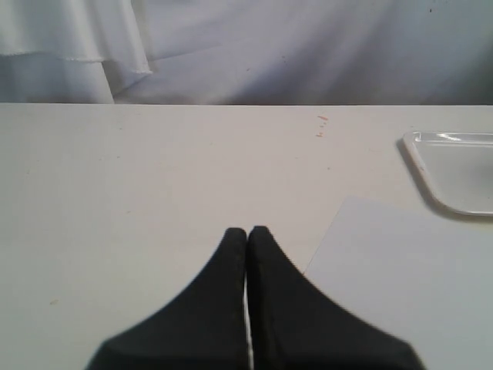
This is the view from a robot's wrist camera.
In which lateral direction, left or right, does the paper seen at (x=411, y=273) sit relative to the gripper?
Answer:
Right
Homework: given the wrist camera view, must the robot's hand move up or down to point directly at the paper?
Answer:
Down
What is the projected distance from the fingertips to the paper along the approach direction?
Answer:
Approx. 0.193 metres
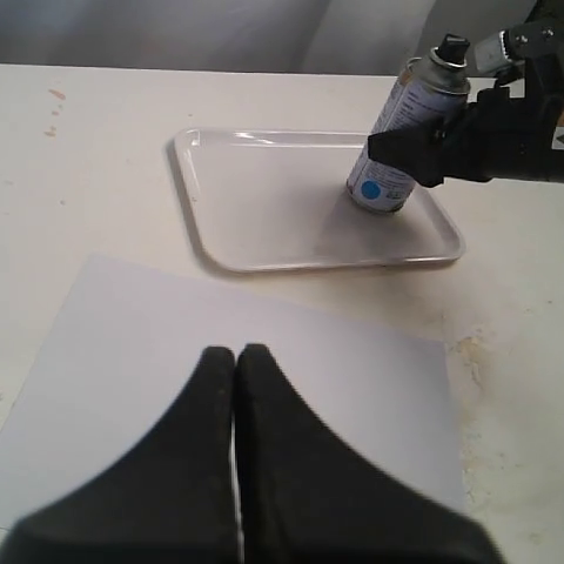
In which lateral direction, left or right, does the paper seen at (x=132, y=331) sit relative to the gripper?
Answer:
Left
Homework: given the wrist camera view, must the robot's hand move up or down to point directly at the spray can?
Answer:
Up
What is the projected distance from the fingertips to the spray can along the approach direction?
Answer:
Approx. 0.383 metres
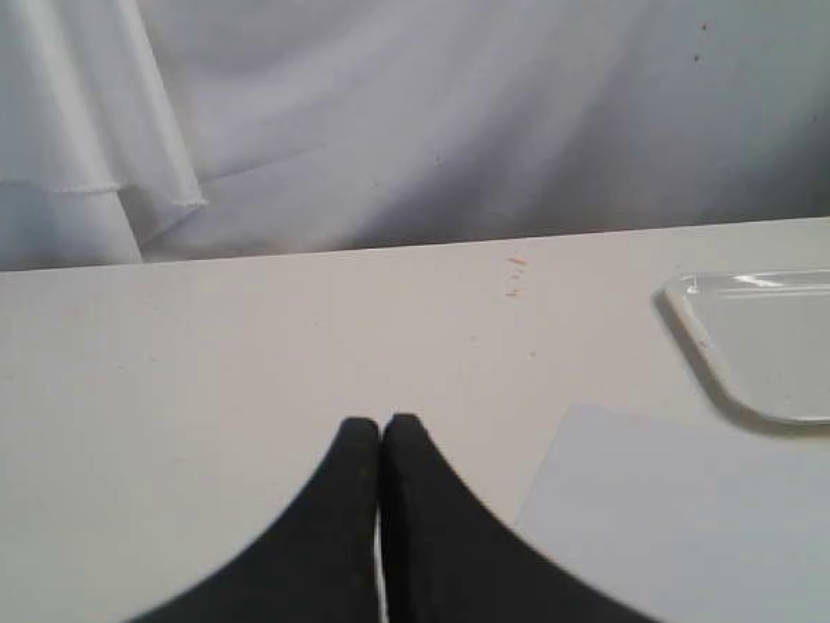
In which lateral direction, left or right, does the paper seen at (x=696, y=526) sit relative to the gripper?
Answer:
Right
Homework: given the wrist camera view, must the robot's hand move up or down to point directly at the paper?
Answer:
Down
What is the projected distance from the fingertips to the paper along the approach direction?
Answer:
Approx. 0.194 metres
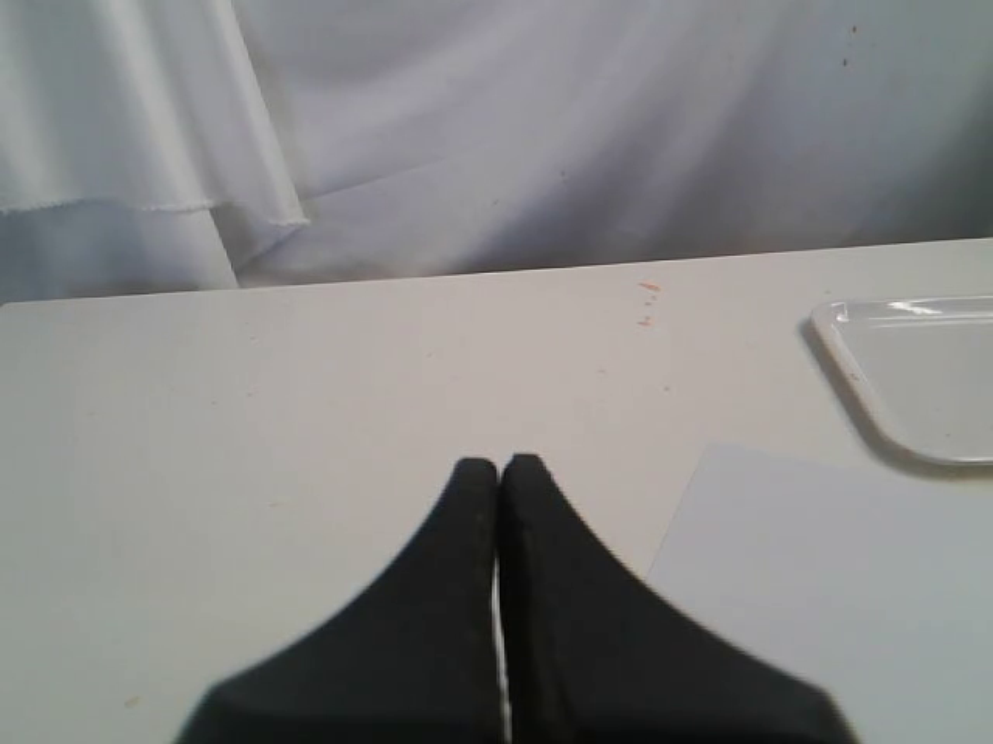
In which lateral direction, left or right, does the paper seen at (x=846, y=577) sit relative to the gripper?
Answer:
Right
Homework: given the wrist camera view, must the robot's hand move up or down to point directly at the paper?
Answer:
Down
What is the projected distance from the fingertips to the paper along the approach direction?
Answer:
Approx. 0.194 metres
